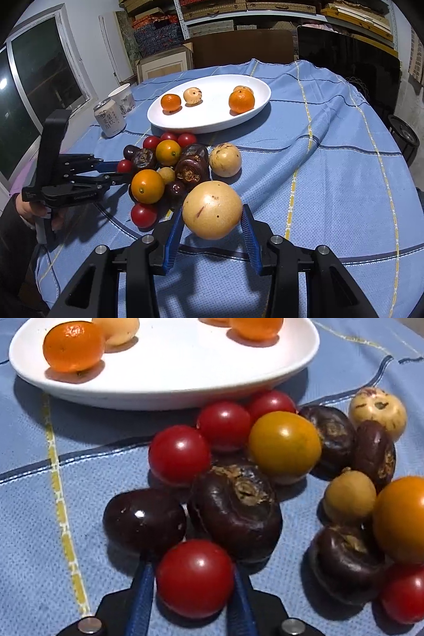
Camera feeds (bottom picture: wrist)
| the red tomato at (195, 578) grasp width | 2.8 cm. |
